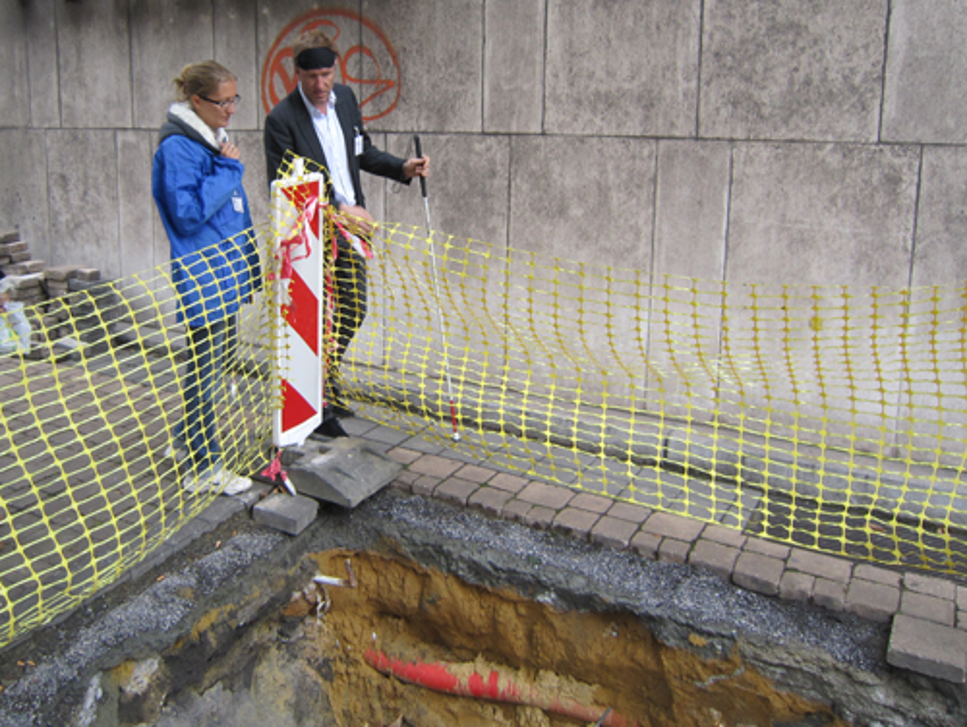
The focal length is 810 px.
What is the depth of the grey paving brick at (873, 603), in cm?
320.7
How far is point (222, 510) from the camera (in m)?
3.77
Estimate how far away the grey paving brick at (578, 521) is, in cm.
374.3
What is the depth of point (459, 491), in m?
4.03
